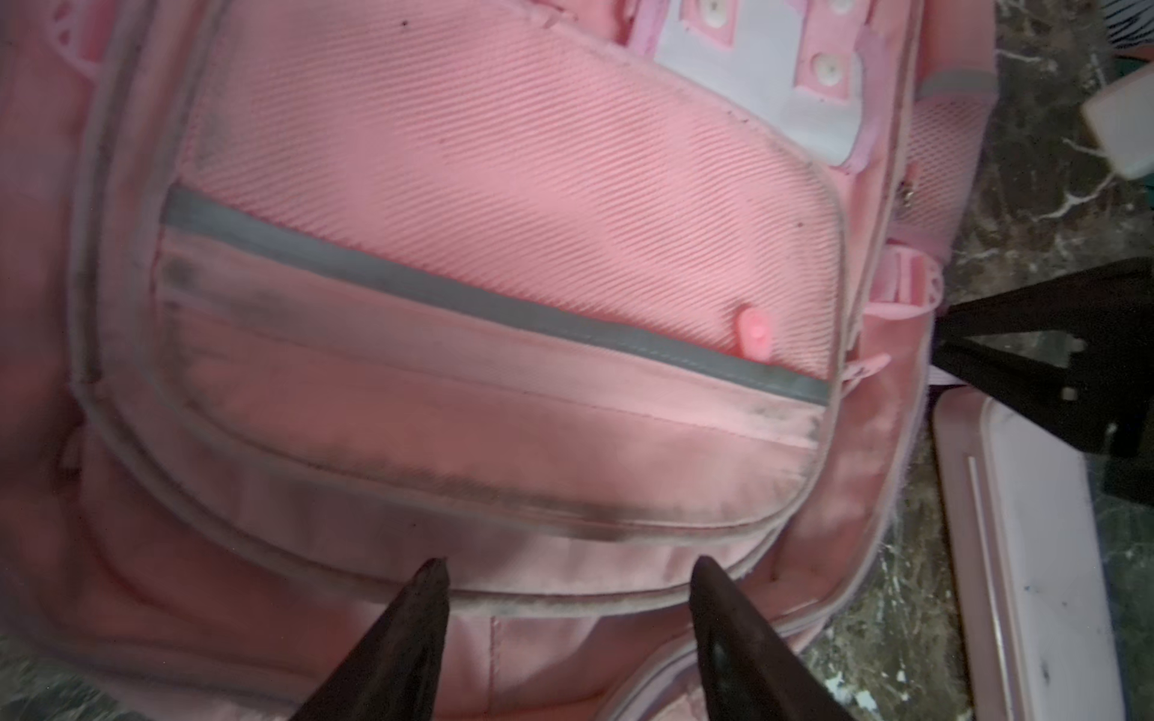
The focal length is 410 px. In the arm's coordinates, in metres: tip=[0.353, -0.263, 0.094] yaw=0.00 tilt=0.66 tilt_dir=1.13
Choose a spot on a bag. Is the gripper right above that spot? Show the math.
Bag: pixel (487, 283)
Where the gripper would land: (528, 538)
Offset right in the picture ≈ -0.016 m
Offset up in the picture ≈ 0.070 m
Picture right, in the arm's axes = (cos(yaw), sin(yaw)) = (cos(0.00), sin(0.00)) = (1.000, 0.000)
Picture up, in the arm's axes = (-sin(yaw), cos(yaw)) = (0.000, 1.000)
Move = offset right × picture right + offset up × picture up = -0.016 × (1.000, 0.000) + 0.070 × (0.000, 1.000) = (-0.016, 0.070) m
Goal = tip + move = (0.353, -0.263) + (-0.016, 0.070) = (0.337, -0.193) m
Distance to move = √((-0.016)² + 0.070²) = 0.072 m
Lined up (within 0.02 m)? 0.072 ≥ 0.02, so no
